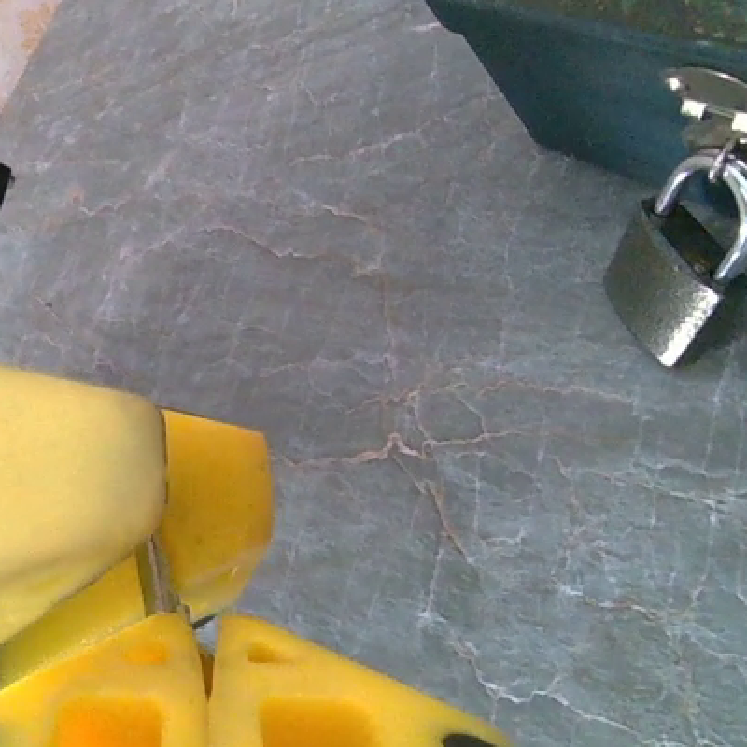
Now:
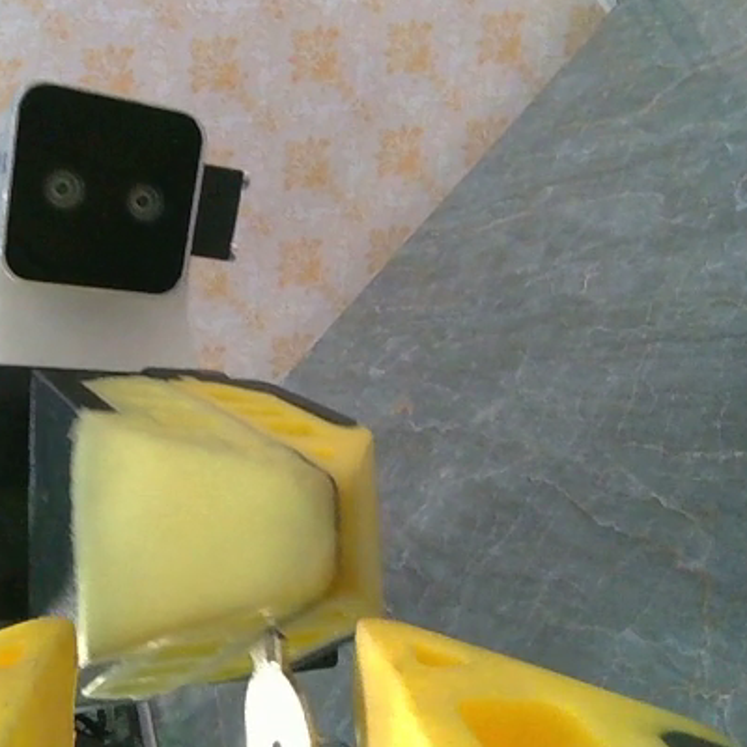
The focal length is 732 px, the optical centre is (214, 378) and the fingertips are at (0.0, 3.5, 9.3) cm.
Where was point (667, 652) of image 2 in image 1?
[357, 368]
